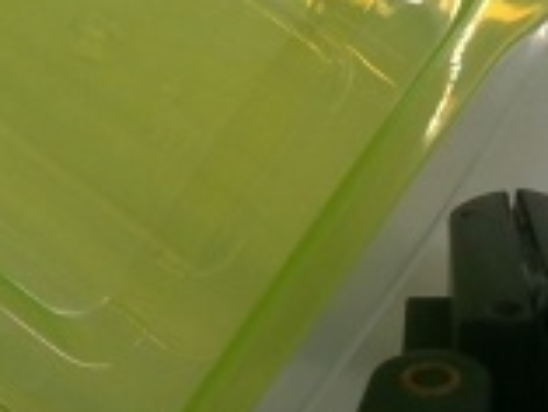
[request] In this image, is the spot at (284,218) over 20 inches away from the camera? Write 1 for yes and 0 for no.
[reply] 0
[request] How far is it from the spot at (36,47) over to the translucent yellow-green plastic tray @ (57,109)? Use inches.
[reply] 0.6 inches.
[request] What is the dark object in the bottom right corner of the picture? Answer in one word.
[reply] Gripper
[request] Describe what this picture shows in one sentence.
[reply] A close-up view shows part of a translucent yellow-green plastic tray on a grey surface, with a black gripper at the lower right.
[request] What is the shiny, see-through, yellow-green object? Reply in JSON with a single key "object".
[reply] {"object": "plastic tray"}
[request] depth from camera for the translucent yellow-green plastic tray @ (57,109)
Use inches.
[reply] 7.0 inches.
